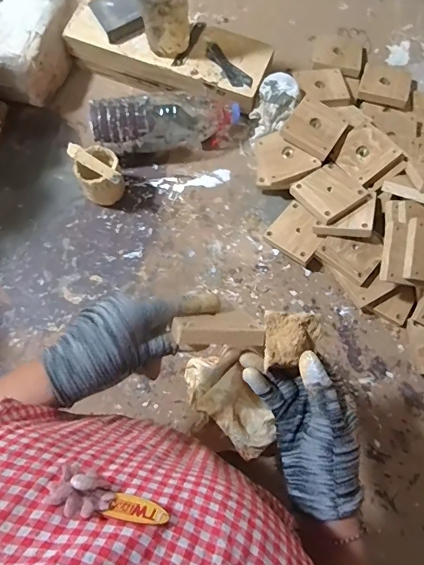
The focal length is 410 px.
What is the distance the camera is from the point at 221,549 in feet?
0.741

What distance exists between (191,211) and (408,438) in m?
0.470

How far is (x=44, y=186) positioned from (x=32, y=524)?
22.99 inches

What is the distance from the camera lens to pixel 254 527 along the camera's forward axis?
248 millimetres

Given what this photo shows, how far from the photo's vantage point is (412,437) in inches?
22.83

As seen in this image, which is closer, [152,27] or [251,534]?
[251,534]

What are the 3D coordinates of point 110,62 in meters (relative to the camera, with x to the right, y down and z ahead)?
(-0.172, -0.373, 0.700)

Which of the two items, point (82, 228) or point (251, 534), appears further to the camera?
point (82, 228)

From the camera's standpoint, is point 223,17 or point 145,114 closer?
point 145,114

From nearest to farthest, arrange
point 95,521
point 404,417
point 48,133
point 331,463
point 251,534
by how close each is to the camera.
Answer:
point 95,521, point 251,534, point 331,463, point 404,417, point 48,133

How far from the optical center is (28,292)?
62.4 cm

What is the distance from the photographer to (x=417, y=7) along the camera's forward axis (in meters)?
0.789

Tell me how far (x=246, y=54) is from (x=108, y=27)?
22.5cm

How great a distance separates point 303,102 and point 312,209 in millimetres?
181

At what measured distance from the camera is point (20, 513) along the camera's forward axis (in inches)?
8.50

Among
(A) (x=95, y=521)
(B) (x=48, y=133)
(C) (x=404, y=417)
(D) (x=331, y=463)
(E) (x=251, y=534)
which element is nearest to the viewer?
(A) (x=95, y=521)

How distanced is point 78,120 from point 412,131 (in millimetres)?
573

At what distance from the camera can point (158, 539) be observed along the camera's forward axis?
220 mm

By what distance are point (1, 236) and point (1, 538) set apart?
0.537 metres

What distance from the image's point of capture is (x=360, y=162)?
636 millimetres

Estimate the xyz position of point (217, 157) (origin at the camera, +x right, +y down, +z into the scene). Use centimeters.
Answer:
(0.9, -21.7, 71.6)

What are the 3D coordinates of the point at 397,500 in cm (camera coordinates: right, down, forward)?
(24.5, 28.9, 54.7)

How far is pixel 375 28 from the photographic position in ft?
2.544
